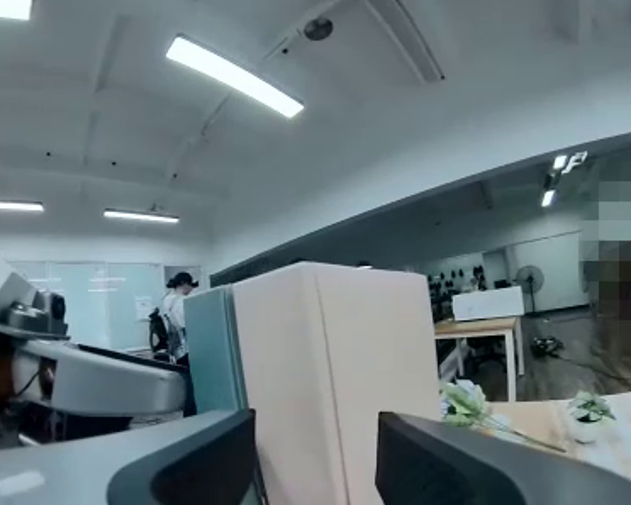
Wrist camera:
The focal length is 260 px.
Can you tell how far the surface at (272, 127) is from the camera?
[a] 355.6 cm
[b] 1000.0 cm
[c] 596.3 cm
[a] 355.6 cm
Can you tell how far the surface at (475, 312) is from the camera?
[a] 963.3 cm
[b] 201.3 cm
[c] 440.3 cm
[b] 201.3 cm
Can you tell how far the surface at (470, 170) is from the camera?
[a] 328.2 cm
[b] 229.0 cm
[b] 229.0 cm
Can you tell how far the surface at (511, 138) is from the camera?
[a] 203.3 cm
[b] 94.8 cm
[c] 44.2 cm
[a] 203.3 cm
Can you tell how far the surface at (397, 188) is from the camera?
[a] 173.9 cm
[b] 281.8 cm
[b] 281.8 cm
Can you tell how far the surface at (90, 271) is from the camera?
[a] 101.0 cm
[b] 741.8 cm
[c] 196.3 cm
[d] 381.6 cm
[d] 381.6 cm
